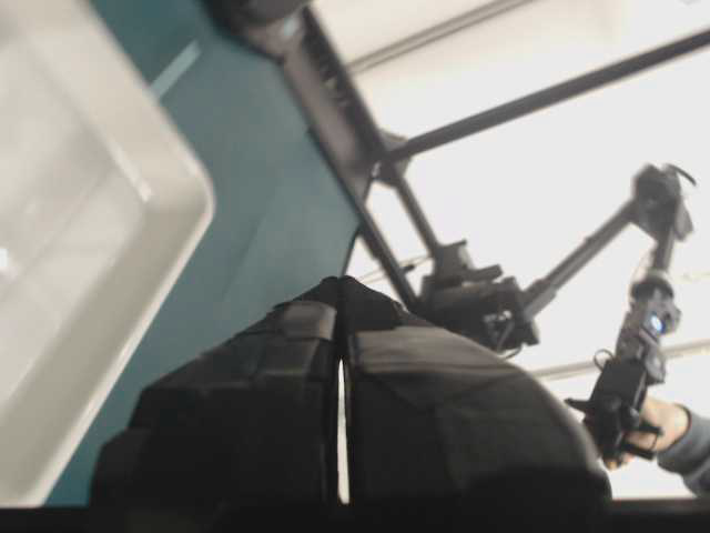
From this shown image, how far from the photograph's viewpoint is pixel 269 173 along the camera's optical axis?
2.038 ft

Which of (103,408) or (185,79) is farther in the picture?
(185,79)

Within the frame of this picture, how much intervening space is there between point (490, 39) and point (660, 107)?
13.32 inches

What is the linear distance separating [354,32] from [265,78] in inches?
27.67

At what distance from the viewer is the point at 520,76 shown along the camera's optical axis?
4.291 feet

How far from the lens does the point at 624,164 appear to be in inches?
53.78

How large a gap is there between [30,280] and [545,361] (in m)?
1.378

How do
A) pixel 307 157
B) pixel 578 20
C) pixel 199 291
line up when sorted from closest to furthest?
pixel 199 291 → pixel 307 157 → pixel 578 20

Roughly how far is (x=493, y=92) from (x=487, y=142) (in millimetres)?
105

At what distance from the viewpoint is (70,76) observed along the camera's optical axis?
419 millimetres

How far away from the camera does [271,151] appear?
25.00 inches

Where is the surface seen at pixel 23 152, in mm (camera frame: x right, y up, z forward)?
(-175, 60, 386)

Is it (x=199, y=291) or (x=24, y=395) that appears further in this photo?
(x=199, y=291)

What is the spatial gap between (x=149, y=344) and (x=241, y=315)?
0.106m

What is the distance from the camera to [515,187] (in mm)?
1440

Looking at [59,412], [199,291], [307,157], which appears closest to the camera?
[59,412]

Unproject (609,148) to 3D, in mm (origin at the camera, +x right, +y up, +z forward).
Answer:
(515, 219, 1355)

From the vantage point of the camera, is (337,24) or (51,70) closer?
(51,70)

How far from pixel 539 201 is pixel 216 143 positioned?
1022 millimetres

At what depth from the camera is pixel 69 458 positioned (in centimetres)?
32.3

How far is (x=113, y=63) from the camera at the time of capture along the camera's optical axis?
0.417 meters

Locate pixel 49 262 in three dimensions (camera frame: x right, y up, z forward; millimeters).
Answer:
(-160, 0, 384)

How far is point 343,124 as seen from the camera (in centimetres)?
83.2
